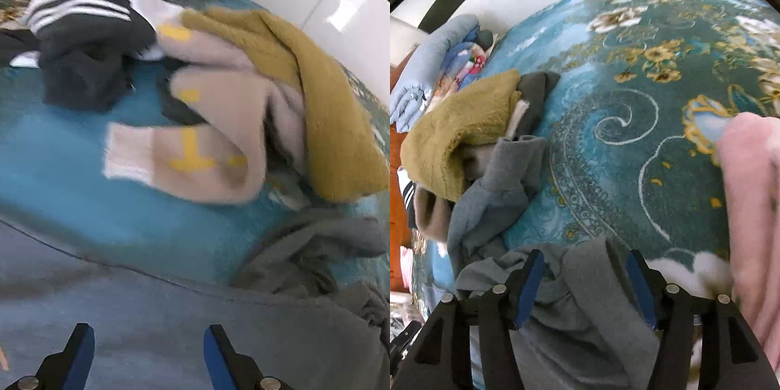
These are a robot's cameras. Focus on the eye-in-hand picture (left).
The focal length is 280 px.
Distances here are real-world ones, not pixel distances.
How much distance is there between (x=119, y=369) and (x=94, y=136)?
0.24 metres

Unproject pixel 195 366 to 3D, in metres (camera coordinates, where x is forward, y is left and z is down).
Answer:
(0.204, -0.005, 0.143)

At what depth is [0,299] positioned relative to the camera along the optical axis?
0.17m

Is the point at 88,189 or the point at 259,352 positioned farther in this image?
the point at 88,189

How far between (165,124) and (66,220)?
0.18 m

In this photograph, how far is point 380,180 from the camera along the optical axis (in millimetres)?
289

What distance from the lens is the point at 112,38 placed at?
0.29 metres

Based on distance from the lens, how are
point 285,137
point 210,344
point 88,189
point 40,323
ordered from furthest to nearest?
point 285,137 → point 88,189 → point 40,323 → point 210,344

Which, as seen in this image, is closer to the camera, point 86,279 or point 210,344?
point 210,344

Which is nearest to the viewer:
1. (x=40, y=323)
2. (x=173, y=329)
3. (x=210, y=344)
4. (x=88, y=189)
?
(x=210, y=344)

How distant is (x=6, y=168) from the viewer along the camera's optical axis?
0.23m

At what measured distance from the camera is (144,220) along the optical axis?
0.27m

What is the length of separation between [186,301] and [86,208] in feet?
0.41

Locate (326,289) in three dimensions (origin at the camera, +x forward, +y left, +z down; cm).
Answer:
(30.7, -16.8, 10.6)

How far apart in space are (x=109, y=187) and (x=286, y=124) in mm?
206

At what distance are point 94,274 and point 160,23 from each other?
0.32m

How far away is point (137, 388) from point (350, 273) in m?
0.33

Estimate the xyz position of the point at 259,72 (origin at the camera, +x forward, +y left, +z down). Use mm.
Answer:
(286, -75, -138)

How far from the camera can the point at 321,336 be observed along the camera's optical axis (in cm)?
22.8

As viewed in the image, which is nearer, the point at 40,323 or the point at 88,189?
the point at 40,323

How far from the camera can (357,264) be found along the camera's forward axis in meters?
0.37

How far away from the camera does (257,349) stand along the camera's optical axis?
0.21 m

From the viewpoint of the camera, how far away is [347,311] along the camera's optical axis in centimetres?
24.0
